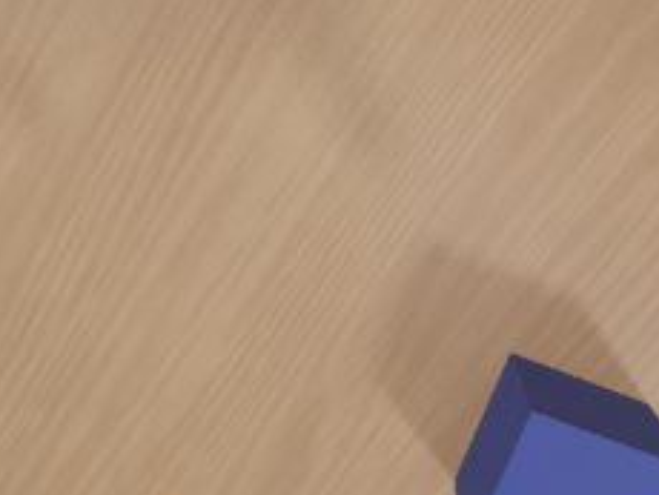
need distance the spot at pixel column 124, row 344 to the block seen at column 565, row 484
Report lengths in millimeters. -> Close to 135 millimetres.
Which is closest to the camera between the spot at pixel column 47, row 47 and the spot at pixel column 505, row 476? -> The spot at pixel column 505, row 476 is nearer.
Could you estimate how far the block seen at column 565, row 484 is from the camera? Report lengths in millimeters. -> It's about 177 millimetres away.
